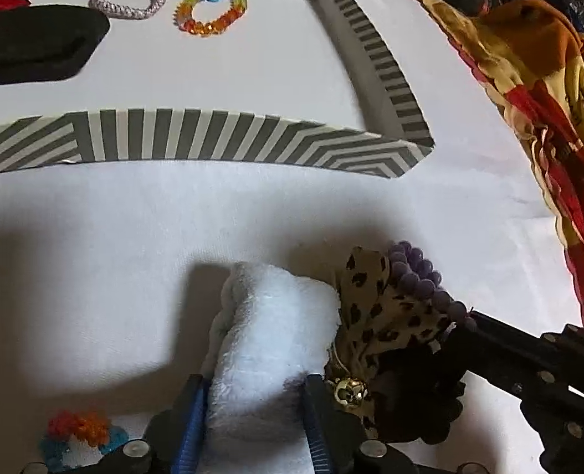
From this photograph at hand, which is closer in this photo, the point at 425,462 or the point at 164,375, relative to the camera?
the point at 164,375

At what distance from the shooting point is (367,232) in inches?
7.35

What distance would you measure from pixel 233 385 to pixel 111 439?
0.181 feet

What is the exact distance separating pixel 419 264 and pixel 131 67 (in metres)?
0.190

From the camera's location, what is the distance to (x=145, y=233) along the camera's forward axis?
0.136 meters

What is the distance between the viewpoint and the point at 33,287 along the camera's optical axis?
108 mm

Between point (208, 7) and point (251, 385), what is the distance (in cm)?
26.1

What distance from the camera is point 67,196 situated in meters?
0.128

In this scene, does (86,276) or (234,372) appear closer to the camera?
(234,372)

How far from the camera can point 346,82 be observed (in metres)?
0.234

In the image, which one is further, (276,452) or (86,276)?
(86,276)

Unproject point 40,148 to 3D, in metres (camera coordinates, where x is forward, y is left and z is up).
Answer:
(0.114, 0.105, 0.044)

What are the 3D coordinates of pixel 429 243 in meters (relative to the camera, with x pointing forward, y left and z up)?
(0.207, -0.088, -0.001)

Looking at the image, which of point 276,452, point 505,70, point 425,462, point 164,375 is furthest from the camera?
point 505,70

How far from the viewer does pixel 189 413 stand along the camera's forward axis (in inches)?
3.25

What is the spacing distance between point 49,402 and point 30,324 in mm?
32

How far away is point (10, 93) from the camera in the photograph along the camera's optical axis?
13.2cm

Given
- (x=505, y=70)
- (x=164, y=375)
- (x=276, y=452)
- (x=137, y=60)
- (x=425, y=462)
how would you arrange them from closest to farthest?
1. (x=276, y=452)
2. (x=164, y=375)
3. (x=425, y=462)
4. (x=137, y=60)
5. (x=505, y=70)

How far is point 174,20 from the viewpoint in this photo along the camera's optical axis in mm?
197

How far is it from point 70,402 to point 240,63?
0.210 metres

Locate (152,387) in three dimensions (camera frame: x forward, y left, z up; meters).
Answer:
(0.114, 0.054, -0.057)

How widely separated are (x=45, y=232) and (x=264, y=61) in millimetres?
171

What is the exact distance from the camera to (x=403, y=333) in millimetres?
132
